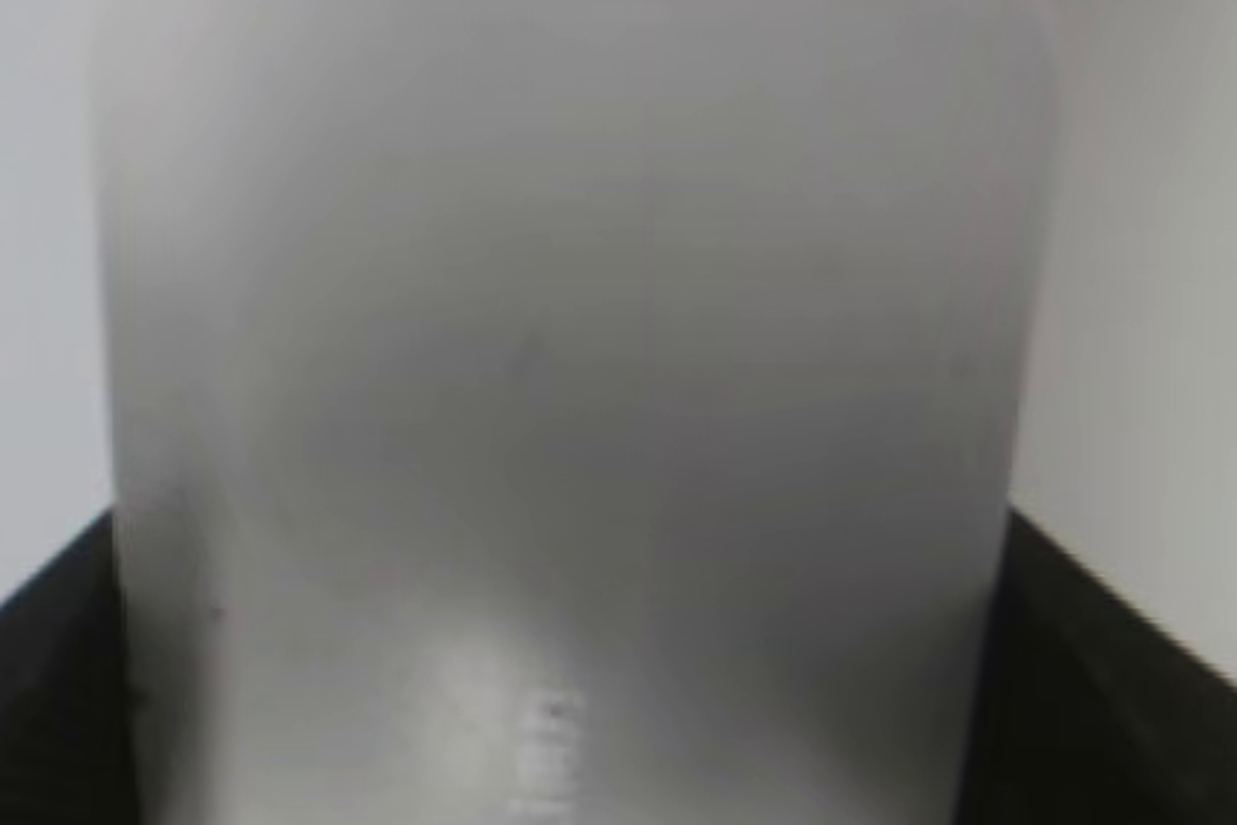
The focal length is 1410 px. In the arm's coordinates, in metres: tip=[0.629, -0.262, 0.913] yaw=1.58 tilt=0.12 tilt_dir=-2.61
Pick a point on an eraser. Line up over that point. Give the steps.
Eraser: pixel (581, 278)
Where the gripper would land: (543, 576)
Gap right in the image: about 0.003 m
Gap up in the image: about 0.032 m
Image right, in the arm's axes = (cos(yaw), sin(yaw)) = (cos(1.58), sin(1.58)) = (-0.009, 1.000)
Image up, in the arm's axes = (-sin(yaw), cos(yaw)) = (-1.000, -0.009)
Move = gap right * image right + gap up * image up = 0.003 * (-0.009, 1.000) + 0.032 * (-1.000, -0.009) = (-0.032, 0.003) m
Goal = tip + move = (0.629, -0.262) + (-0.032, 0.003) = (0.597, -0.259) m
Distance to move = sqrt((-0.032)^2 + 0.003^2) = 0.032 m
Lined up before moving (within 0.02 m)? 0.032 >= 0.02, so no
